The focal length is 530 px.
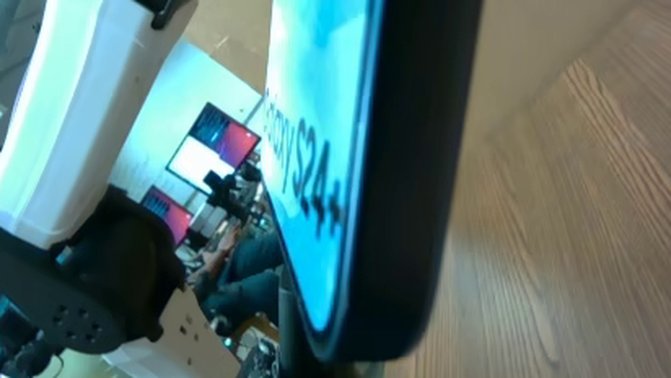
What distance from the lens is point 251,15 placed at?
0.861 metres

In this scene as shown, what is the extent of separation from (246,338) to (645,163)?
6.143 feet

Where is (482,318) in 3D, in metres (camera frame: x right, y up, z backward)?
(0.168, -0.148, -0.614)

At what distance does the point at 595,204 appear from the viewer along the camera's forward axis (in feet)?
1.877

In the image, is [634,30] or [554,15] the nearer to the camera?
[634,30]

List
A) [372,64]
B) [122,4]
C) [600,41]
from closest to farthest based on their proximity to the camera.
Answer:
[372,64]
[122,4]
[600,41]

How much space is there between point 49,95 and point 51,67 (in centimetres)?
1.6

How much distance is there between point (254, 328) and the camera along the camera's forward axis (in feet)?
7.093

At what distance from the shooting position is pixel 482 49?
823mm

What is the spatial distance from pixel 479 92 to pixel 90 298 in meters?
0.692

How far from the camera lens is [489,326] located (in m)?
0.598

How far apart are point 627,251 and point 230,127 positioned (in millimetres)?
2876

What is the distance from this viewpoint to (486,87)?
85.0 cm

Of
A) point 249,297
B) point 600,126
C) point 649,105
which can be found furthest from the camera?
point 249,297

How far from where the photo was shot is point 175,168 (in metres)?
3.214

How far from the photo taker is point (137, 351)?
1.176 feet

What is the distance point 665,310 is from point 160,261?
15.51 inches

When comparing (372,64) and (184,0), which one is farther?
(184,0)

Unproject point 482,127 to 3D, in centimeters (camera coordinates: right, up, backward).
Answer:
(24.4, 10.2, -88.4)

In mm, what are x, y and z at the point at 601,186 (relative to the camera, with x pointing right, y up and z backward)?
(288, 3, -581)

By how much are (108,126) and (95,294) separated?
11.5 cm

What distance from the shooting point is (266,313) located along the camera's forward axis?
2124 millimetres

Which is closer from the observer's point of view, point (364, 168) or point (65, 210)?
point (364, 168)
